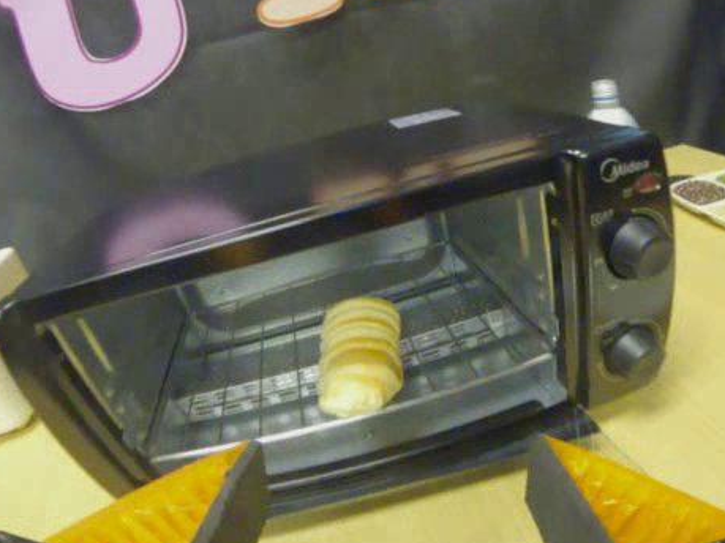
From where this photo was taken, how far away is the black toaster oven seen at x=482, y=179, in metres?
0.199 metres
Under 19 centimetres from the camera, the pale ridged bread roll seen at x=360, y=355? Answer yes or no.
no
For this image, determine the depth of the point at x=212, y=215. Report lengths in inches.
8.9 inches
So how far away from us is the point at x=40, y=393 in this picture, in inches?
7.9 inches
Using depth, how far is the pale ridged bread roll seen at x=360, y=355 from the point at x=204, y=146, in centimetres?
52.9 centimetres
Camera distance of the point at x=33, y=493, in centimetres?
33.1 centimetres
